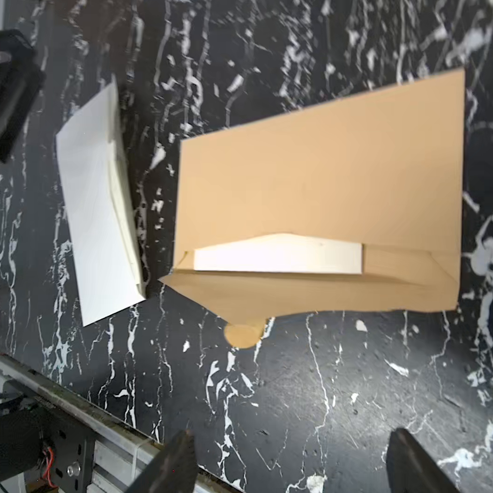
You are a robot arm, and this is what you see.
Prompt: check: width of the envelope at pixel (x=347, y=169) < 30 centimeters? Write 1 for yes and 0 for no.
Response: 1

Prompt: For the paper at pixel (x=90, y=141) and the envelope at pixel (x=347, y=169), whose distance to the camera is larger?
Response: The paper

